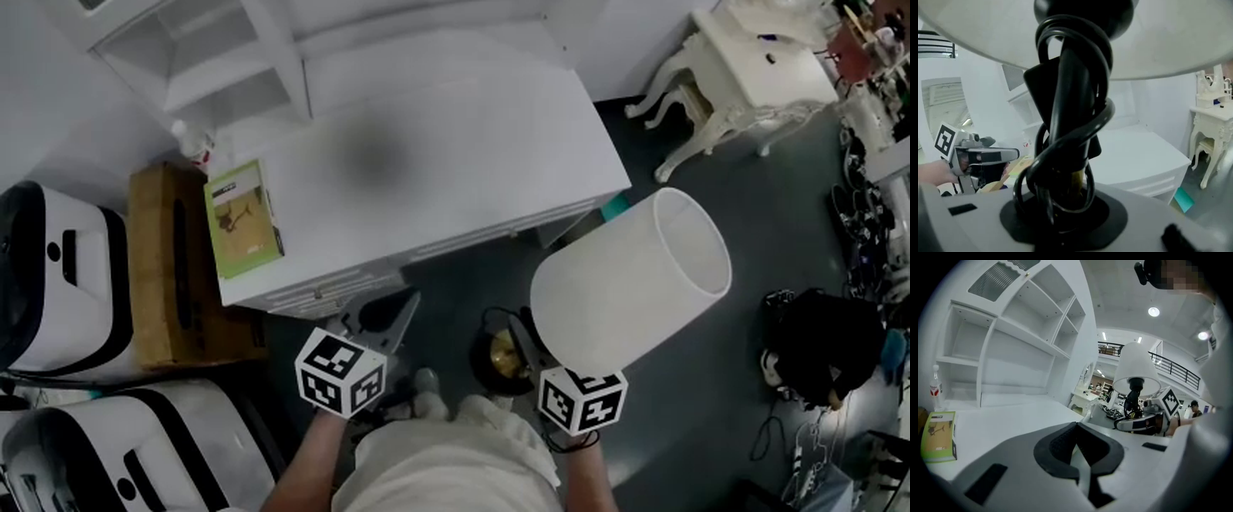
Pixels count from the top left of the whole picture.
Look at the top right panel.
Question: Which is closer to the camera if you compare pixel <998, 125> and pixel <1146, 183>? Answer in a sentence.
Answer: Between pixel <998, 125> and pixel <1146, 183>, the lens is nearest to pixel <1146, 183>.

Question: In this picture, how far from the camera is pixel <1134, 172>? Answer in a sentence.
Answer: The distance between the camera and pixel <1134, 172> comes out to 13.5 inches.

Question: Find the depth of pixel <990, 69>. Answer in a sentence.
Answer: The estimated depth of pixel <990, 69> from the camera is 32.4 inches.

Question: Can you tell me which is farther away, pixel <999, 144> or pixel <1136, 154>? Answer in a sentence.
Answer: Looking at pixel <999, 144> and pixel <1136, 154>, the one further back is pixel <999, 144>.

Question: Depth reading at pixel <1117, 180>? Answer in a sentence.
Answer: The camera sees pixel <1117, 180> at a depth of 13.2 inches.

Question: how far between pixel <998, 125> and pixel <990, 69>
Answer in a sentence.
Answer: Taking depth into account, pixel <998, 125> and pixel <990, 69> are 28.5 inches apart.

